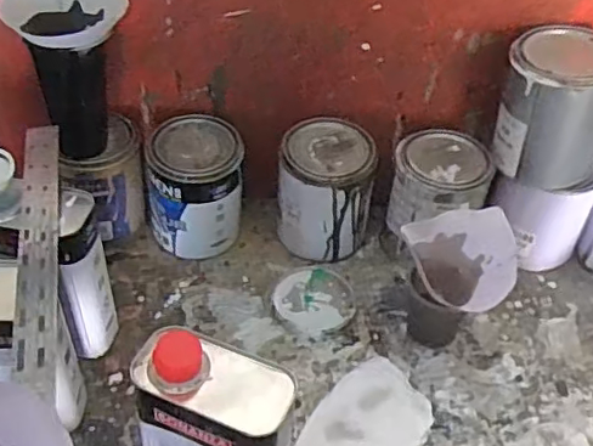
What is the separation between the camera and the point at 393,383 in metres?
0.68

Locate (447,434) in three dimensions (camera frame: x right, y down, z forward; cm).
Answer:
(14.3, 20.1, 65.8)

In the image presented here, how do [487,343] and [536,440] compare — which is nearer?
[536,440]

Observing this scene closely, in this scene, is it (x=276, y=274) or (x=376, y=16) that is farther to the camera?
(x=276, y=274)

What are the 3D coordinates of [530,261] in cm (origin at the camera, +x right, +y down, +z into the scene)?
(27.0, 4.5, 80.7)

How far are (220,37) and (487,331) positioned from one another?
0.43 metres

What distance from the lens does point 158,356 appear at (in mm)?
472

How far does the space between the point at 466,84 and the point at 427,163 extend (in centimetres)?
10.3

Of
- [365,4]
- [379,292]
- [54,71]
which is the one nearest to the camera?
[54,71]

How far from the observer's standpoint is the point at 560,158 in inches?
28.77

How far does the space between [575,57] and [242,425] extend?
478mm

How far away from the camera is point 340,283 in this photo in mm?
792

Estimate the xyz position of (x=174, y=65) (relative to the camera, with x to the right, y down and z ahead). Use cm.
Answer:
(-13.3, -17.2, 73.6)

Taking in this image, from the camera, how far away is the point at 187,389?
0.49 m

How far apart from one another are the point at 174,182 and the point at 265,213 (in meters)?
0.16

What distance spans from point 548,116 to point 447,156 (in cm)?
11.1

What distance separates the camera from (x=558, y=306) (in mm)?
790

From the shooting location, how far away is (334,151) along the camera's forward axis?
2.468 feet

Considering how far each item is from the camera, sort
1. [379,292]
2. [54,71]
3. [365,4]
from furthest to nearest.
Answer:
[379,292] → [365,4] → [54,71]

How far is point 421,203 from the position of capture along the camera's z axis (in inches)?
29.19

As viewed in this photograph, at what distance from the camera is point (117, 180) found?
72.8cm

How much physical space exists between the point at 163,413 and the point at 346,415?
9.22 inches

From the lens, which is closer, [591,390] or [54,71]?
[54,71]
